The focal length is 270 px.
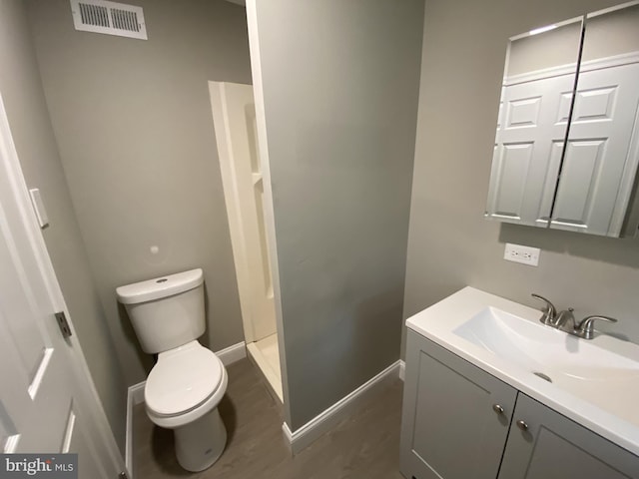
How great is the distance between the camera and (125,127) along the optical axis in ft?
4.68

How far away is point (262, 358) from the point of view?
2.02 meters

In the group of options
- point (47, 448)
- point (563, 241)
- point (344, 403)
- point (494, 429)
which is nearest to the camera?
point (47, 448)

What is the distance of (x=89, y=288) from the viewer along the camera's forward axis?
134 cm

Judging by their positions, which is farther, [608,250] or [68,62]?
[68,62]

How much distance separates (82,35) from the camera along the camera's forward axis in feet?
4.10

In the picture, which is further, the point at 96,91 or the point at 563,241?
the point at 96,91

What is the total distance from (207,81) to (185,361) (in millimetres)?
1619

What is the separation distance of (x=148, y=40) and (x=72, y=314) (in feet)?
4.47

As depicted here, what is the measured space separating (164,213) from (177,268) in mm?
359

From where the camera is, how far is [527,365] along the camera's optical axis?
1.07 m

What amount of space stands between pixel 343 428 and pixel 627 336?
4.48ft

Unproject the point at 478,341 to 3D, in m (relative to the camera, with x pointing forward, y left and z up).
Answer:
(1.13, -0.67, -0.43)

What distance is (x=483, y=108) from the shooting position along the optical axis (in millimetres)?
1202

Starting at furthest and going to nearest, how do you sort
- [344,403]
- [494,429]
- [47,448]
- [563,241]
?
[344,403] → [563,241] → [494,429] → [47,448]

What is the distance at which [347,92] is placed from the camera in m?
1.16

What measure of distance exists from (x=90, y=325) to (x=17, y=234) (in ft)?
2.15

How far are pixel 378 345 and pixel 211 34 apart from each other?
2102mm

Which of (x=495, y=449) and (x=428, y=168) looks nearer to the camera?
(x=495, y=449)

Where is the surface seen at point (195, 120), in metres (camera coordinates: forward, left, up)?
(1.60, 0.74, 0.71)

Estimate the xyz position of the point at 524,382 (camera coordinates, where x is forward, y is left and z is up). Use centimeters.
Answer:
(81, -62, -43)

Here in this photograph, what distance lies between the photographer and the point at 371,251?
148cm

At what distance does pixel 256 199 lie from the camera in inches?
75.7
